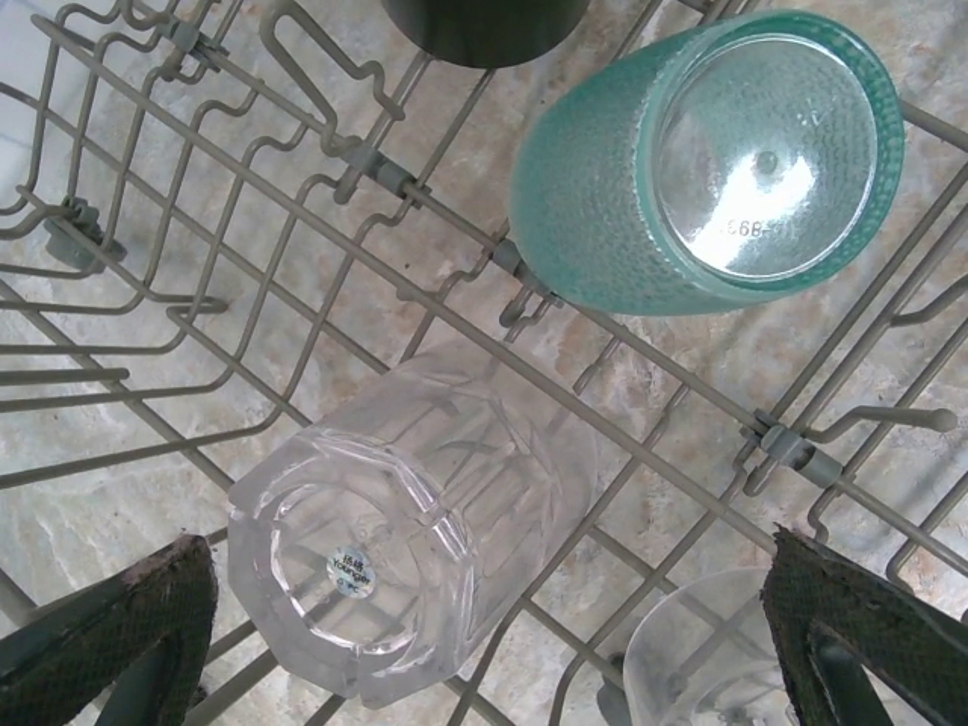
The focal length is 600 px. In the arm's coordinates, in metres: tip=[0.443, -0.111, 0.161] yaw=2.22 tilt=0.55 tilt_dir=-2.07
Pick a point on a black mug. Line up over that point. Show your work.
Black mug: at (475, 34)
Going straight down, the gripper lands at: (580, 451)
Gap right in the image ≈ -0.023 m
Gap up in the image ≈ 0.137 m
Image right, in the arm's axes = (cos(yaw), sin(yaw)) = (cos(2.22), sin(2.22)) = (-0.605, 0.797)
Image up, in the arm's axes = (-sin(yaw), cos(yaw)) = (-0.797, -0.605)
Move = gap right × image right + gap up × image up = -0.023 × (-0.605, 0.797) + 0.137 × (-0.797, -0.605) = (-0.095, -0.101) m
Goal = tip + move = (0.443, -0.111) + (-0.095, -0.101) = (0.348, -0.212) m
Distance to move = √((-0.095)² + (-0.101)²) = 0.139 m
Lined up to begin with (within 0.02 m)? 0.139 ≥ 0.02, so no
